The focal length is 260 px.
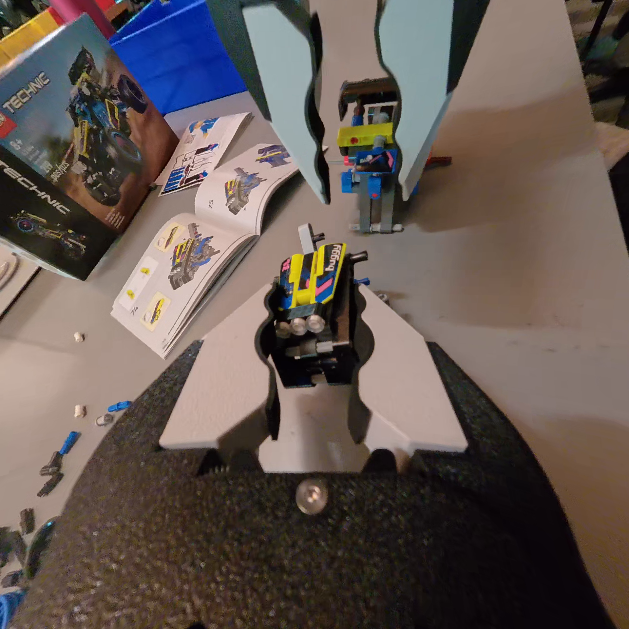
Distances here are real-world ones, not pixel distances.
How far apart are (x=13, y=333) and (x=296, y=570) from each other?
1.401 feet

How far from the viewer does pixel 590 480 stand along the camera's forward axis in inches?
4.33

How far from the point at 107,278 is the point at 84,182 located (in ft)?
0.35

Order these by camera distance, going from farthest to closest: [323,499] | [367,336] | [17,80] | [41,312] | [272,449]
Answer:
[41,312] > [17,80] > [272,449] > [367,336] > [323,499]

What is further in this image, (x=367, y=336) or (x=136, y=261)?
(x=136, y=261)

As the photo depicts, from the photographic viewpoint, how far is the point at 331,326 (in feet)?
0.38

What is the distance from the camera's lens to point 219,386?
7.7 centimetres

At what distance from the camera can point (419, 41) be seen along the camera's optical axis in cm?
9.9

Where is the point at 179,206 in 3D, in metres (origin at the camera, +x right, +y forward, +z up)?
(-0.164, 0.321, 0.131)

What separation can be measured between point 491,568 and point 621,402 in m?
0.13

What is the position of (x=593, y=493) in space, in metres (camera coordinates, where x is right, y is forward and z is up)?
(0.114, 0.108, -0.073)

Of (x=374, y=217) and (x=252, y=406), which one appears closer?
(x=252, y=406)

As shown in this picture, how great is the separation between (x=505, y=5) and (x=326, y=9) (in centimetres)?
34.4

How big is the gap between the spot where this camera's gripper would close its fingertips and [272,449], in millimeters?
97

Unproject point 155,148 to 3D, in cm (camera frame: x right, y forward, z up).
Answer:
(-22.1, 36.5, 23.0)

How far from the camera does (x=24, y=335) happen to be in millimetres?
292

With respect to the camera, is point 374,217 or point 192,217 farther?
point 192,217

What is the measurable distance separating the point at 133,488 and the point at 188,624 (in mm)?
27

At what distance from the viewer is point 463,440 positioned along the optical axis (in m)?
0.06

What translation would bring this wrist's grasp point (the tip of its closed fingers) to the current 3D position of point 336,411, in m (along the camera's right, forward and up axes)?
(0.013, 0.002, -0.071)

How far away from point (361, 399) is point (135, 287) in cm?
26.9

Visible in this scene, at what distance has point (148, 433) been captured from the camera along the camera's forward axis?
0.212ft

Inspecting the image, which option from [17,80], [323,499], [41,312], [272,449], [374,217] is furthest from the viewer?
[41,312]

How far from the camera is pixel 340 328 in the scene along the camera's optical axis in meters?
0.12

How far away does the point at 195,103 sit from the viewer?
46.1 cm

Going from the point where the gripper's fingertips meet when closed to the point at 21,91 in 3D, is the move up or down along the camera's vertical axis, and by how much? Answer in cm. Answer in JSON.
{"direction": "up", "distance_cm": 19.0}

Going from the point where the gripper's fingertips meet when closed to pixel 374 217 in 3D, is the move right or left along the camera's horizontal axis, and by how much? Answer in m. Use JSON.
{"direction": "right", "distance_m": 0.048}
